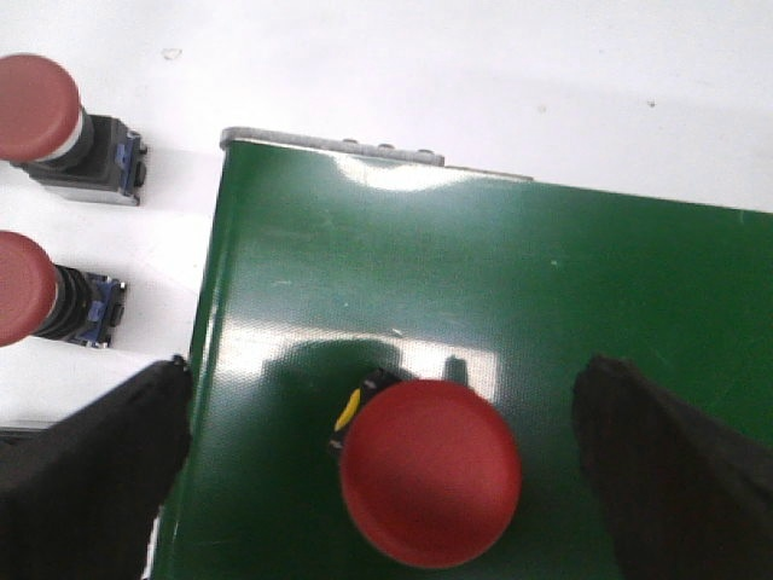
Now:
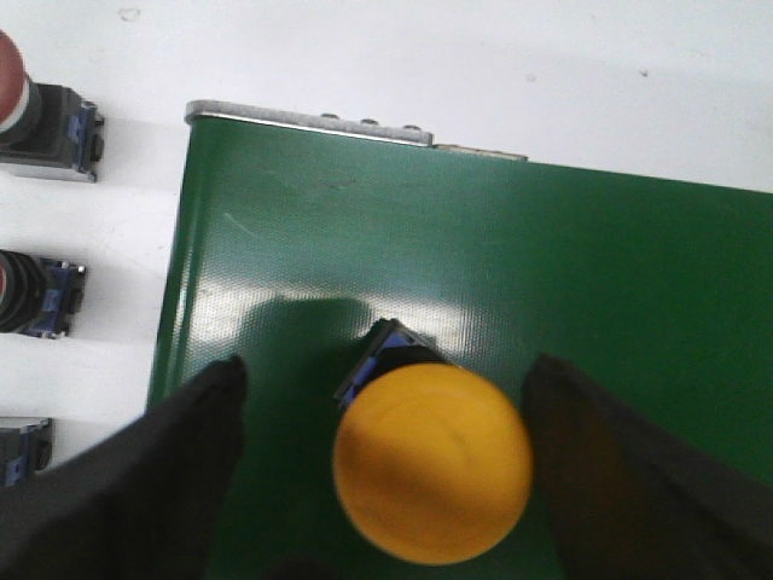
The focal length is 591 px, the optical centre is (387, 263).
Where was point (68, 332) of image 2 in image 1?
[109, 343]
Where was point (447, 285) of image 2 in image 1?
[457, 298]
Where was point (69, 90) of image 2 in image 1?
[117, 120]
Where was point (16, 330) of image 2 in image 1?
[64, 338]
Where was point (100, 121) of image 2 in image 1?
[144, 150]
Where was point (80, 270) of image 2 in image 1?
[122, 285]
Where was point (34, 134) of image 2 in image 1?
[85, 160]
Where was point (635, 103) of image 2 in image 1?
[644, 131]
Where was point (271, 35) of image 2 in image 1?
[299, 71]
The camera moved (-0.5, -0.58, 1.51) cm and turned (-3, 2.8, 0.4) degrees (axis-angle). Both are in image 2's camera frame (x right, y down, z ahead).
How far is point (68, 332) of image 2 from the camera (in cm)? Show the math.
Match in image 1: (109, 343)
Lens distortion: small
With the camera's turn undone = (109, 343) rotated by (3, -2.8, -0.4) degrees = (75, 315)
Shift in y = 315 - 332 = -17 px
Pixels from centre = 315 - 263 = 52 px
Depth = (focal length × move down - pixels from centre × move ahead) / shift = (591 × (-0.58) - 52 × 1.51) / (-17) = (-342.78 - 78.52) / (-17) = -421.3 / (-17) = 24.8 cm
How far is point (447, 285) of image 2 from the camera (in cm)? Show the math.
Match in image 1: (457, 298)
Lens distortion: small
With the camera's turn undone = (457, 298) rotated by (3, -2.8, -0.4) degrees = (428, 267)
Shift in x = 428 - 447 = -19 px
Pixels from centre = 428 - 387 = 41 px
Depth = (focal length × move right - pixels from centre × move ahead) / shift = (591 × (-0.5) - 41 × 1.51) / (-19) = (-295.5 - 61.91) / (-19) = -357.41 / (-19) = 18.8 cm
